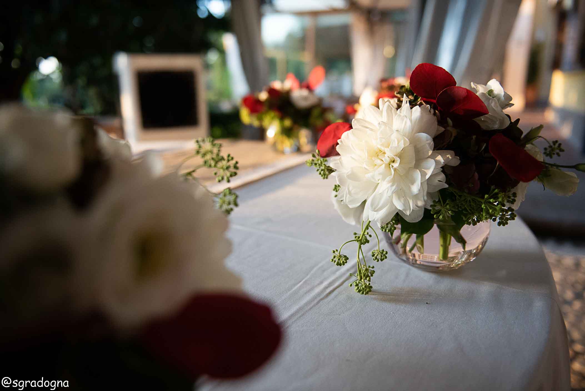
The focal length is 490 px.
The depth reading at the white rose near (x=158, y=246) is 241 millimeters.
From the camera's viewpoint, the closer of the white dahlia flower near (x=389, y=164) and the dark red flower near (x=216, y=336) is the dark red flower.
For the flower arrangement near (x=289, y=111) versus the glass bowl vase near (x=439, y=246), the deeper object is the flower arrangement.
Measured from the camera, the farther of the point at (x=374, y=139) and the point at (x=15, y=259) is the point at (x=374, y=139).
